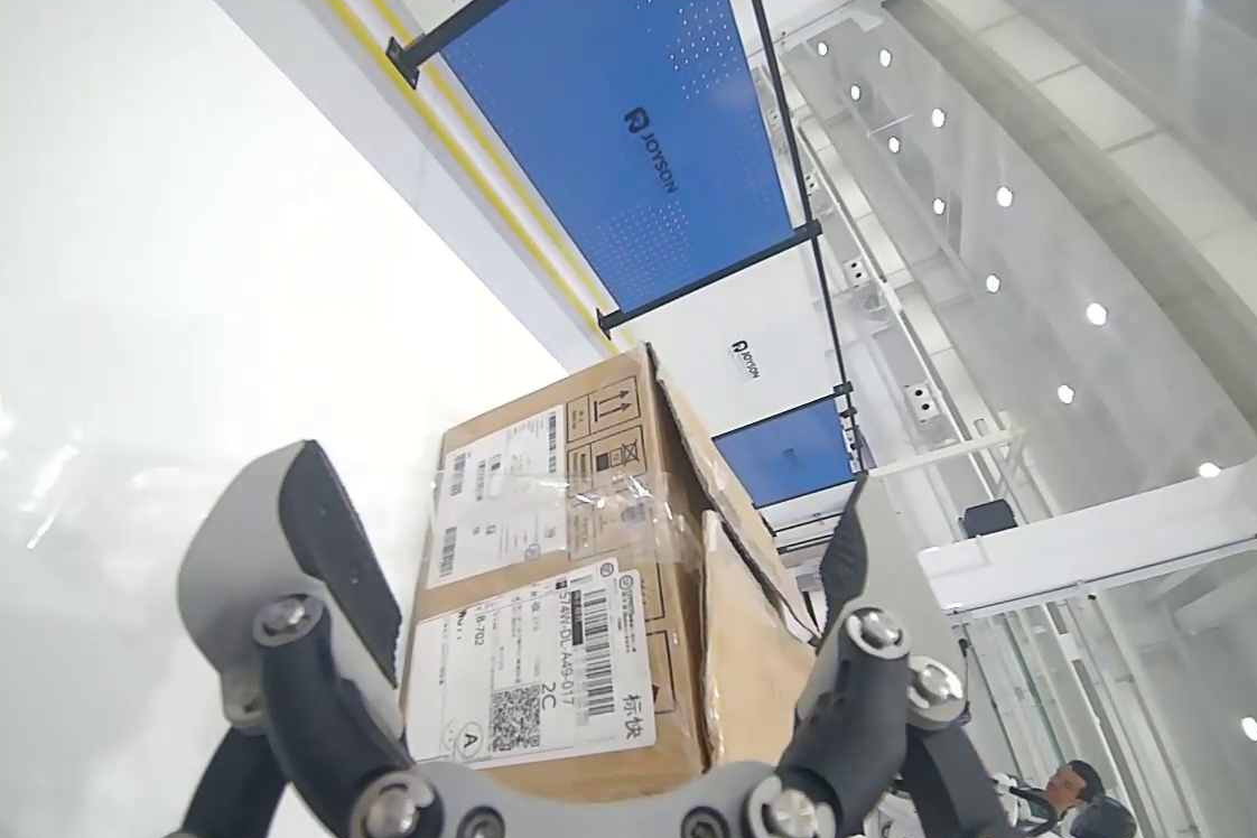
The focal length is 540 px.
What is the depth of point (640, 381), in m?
0.312
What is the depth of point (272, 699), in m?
0.068
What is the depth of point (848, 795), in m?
0.061
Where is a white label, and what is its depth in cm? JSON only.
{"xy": [540, 672], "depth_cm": 25.5}
